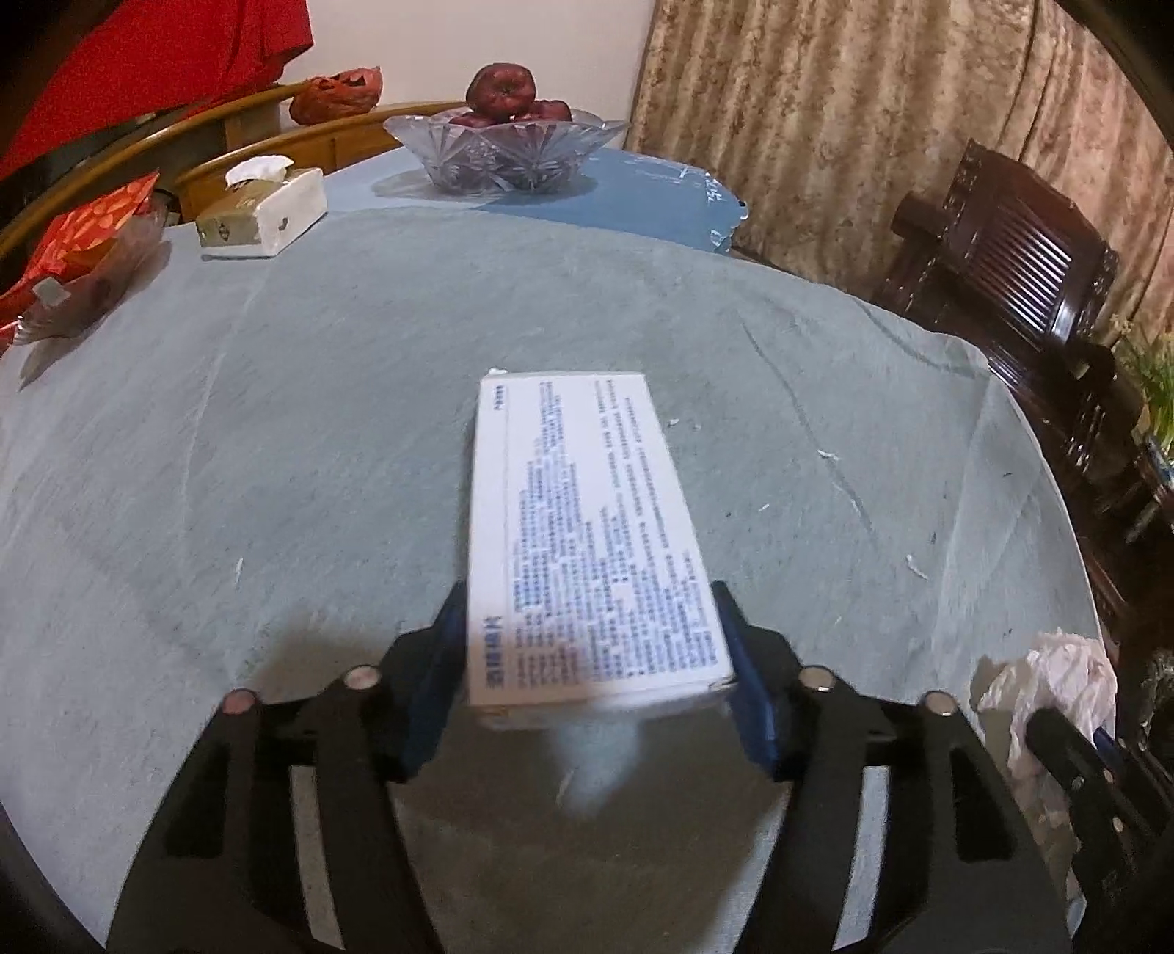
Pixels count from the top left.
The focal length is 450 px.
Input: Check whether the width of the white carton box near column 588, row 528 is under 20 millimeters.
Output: No
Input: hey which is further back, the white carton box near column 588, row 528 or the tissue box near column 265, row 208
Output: That would be the tissue box.
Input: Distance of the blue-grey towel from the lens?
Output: Approximately 149 millimeters.
